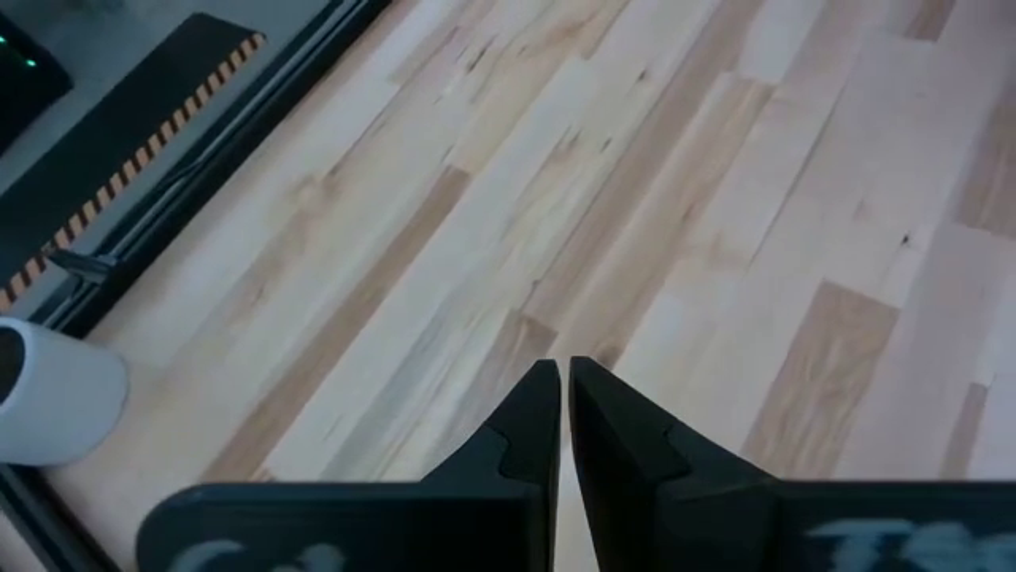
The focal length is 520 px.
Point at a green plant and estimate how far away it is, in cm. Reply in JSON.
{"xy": [57, 390], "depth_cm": 35.9}
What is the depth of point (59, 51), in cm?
238.9
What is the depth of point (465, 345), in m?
0.365
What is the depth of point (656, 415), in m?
0.077
